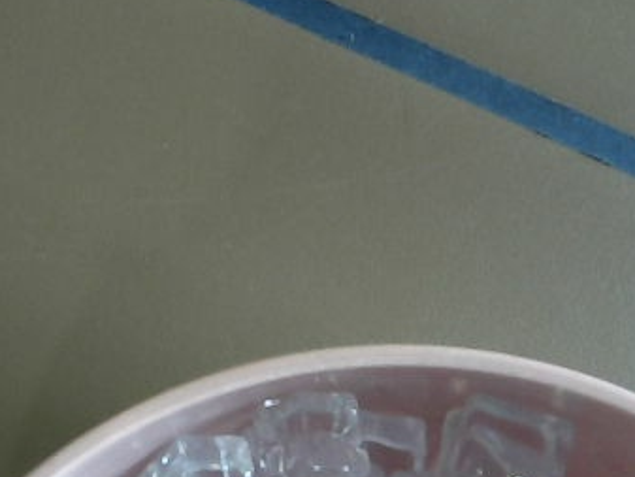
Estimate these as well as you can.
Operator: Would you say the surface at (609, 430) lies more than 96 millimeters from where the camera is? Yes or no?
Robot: yes
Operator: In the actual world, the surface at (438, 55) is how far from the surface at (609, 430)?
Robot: 124 millimeters
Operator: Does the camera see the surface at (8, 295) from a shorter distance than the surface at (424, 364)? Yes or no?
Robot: no
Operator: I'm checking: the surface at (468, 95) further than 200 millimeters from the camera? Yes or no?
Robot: yes
